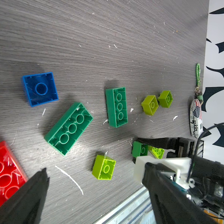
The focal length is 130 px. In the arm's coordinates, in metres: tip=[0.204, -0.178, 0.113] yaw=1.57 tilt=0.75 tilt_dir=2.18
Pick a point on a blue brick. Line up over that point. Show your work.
Blue brick: pixel (40, 89)
Spot straight below the gripper: (57, 147)
Offset right in the image ~ -0.018 m
Offset up in the image ~ 0.068 m
Image right, in the arm's axes = (cos(yaw), sin(yaw)) = (cos(1.57), sin(1.57)) = (0.001, 1.000)
Image up, in the arm's axes = (-sin(yaw), cos(yaw)) = (-1.000, 0.001)
Move = offset right * image right + offset up * image up = -0.018 * (0.001, 1.000) + 0.068 * (-1.000, 0.001) = (-0.068, -0.018) m
New position = tip + move = (0.204, -0.178) + (-0.068, -0.018) = (0.136, -0.196) m
Length of the move = sqrt((-0.068)**2 + (-0.018)**2) = 0.070 m
Lined up to begin with (within 0.02 m)? 0.070 >= 0.02, so no
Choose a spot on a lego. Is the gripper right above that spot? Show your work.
Lego: pixel (69, 129)
Spot straight below the gripper: (57, 147)
Offset right in the image ~ 0.018 m
Offset up in the image ~ 0.019 m
Image right, in the arm's axes = (cos(yaw), sin(yaw)) = (cos(1.57), sin(1.57)) = (0.001, 1.000)
Image up, in the arm's axes = (-sin(yaw), cos(yaw)) = (-1.000, 0.001)
Move = offset right * image right + offset up * image up = 0.018 * (0.001, 1.000) + 0.019 * (-1.000, 0.001) = (-0.019, 0.018) m
New position = tip + move = (0.204, -0.178) + (-0.019, 0.018) = (0.185, -0.160) m
Length of the move = sqrt((-0.019)**2 + 0.018**2) = 0.026 m
Lined up (within 0.02 m)? 0.026 >= 0.02, so no
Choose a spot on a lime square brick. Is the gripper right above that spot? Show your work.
Lime square brick: pixel (103, 167)
Spot straight below the gripper: (57, 147)
Offset right in the image ~ 0.079 m
Offset up in the image ~ -0.051 m
Image right, in the arm's axes = (cos(yaw), sin(yaw)) = (cos(1.57), sin(1.57)) = (0.001, 1.000)
Image up, in the arm's axes = (-sin(yaw), cos(yaw)) = (-1.000, 0.001)
Move = offset right * image right + offset up * image up = 0.079 * (0.001, 1.000) + (-0.051) * (-1.000, 0.001) = (0.051, 0.079) m
New position = tip + move = (0.204, -0.178) + (0.051, 0.079) = (0.255, -0.099) m
Length of the move = sqrt(0.051**2 + 0.079**2) = 0.094 m
Lined up (within 0.02 m)? 0.094 >= 0.02, so no
